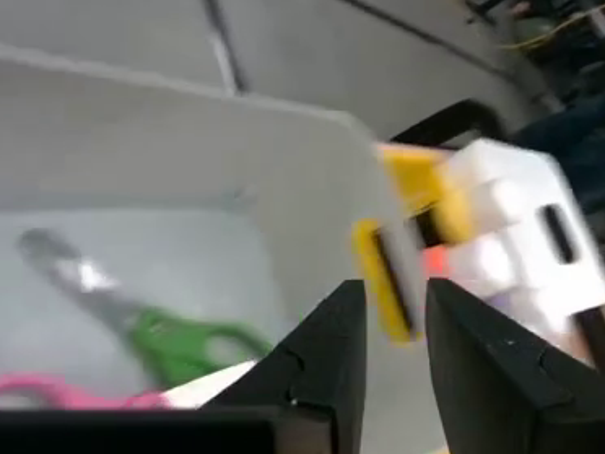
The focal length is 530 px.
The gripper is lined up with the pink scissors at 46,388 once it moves 109 millimetres to the left and 54 millimetres down.
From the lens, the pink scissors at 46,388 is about 167 millimetres away.
